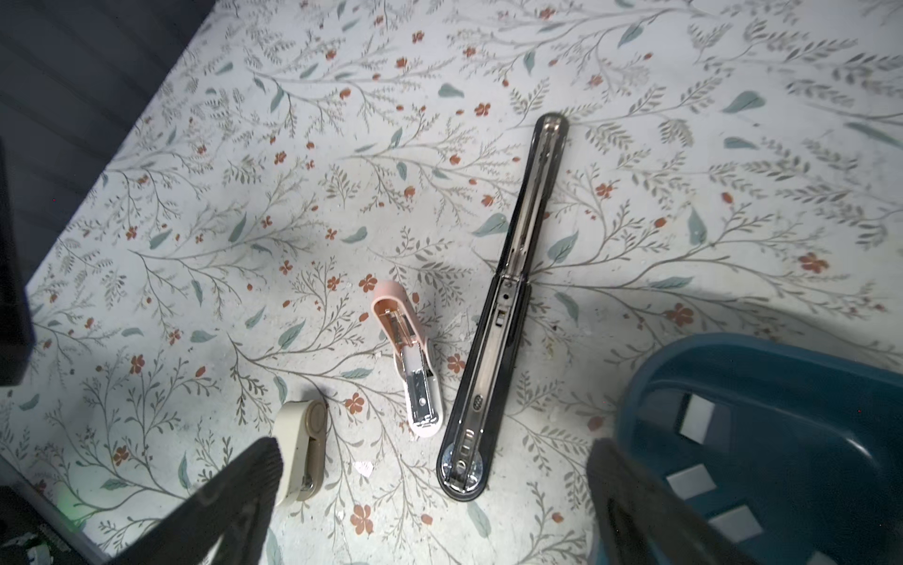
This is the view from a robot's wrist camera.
Q1. Left or right: which direction should I push the blue tray seen at (797, 452) to widen its gap from the photo's centre line?
a: left
b: right
A1. b

Q2. If air were blown at the blue tray seen at (797, 452) from the photo's middle outward, which way would the blue tray seen at (797, 452) be pushed, left or right?
a: right
b: left
A2. a

